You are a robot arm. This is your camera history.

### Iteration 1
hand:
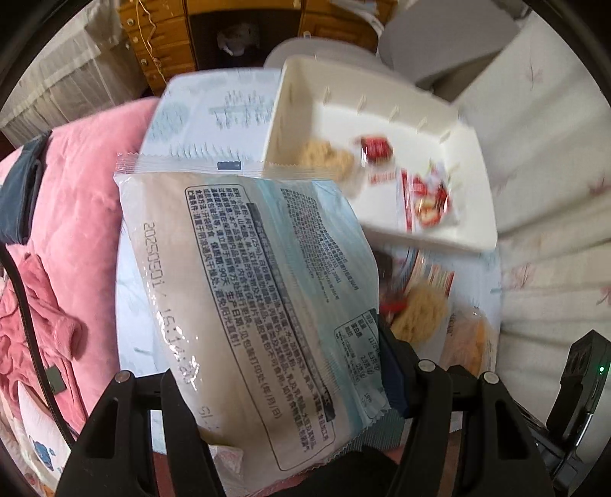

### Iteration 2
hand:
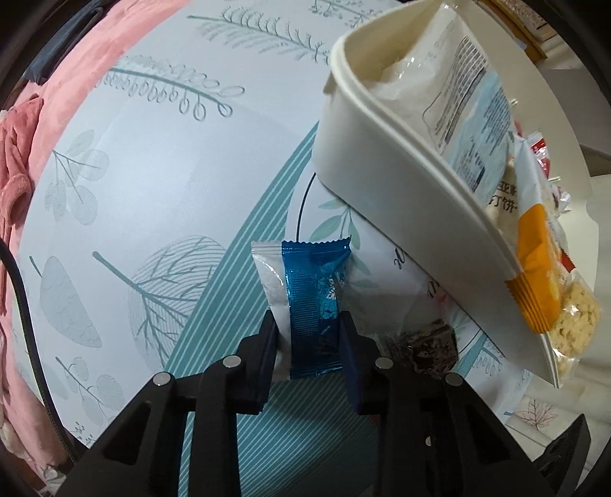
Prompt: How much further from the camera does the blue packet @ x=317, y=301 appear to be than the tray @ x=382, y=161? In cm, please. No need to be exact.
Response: About 4 cm.

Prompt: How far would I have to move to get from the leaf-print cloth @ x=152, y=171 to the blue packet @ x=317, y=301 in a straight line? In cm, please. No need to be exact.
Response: It's about 12 cm.

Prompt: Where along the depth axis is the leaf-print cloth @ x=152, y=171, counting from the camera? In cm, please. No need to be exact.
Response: Roughly 12 cm from the viewpoint.

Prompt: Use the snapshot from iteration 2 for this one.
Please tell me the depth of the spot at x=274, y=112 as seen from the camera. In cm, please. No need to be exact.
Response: Estimated at 13 cm.

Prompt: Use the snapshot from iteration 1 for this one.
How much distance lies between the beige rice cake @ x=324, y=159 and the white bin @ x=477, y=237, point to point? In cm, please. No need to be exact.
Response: Close to 24 cm.

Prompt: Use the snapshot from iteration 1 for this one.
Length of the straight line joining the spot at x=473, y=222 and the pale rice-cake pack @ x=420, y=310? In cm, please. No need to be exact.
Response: ~16 cm

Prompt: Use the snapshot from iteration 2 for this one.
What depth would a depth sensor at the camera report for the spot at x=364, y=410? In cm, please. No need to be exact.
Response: I'd say 6 cm.

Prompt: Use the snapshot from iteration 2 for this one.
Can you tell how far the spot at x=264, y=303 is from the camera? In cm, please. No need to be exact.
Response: It's about 13 cm away.

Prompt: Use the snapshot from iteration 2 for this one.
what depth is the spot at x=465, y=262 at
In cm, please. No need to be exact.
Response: Roughly 8 cm from the viewpoint.

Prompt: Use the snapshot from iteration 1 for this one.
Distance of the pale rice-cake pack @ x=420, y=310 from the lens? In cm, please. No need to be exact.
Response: I'd estimate 27 cm.

